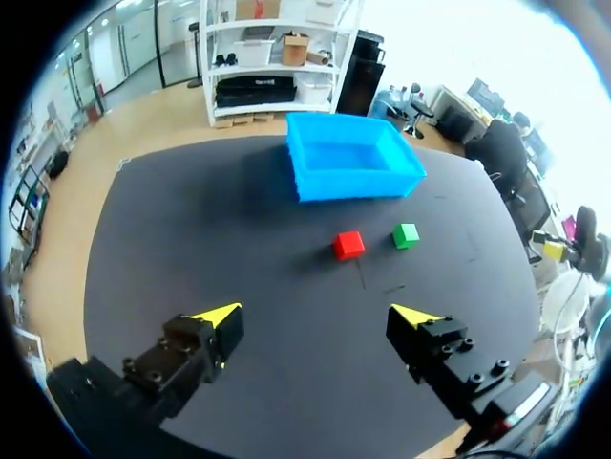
true width of the small red cube @ (348, 246):
36mm.
nearer the camera, the green cube @ (406, 236) or the blue plastic box @ (345, 155):
The green cube.
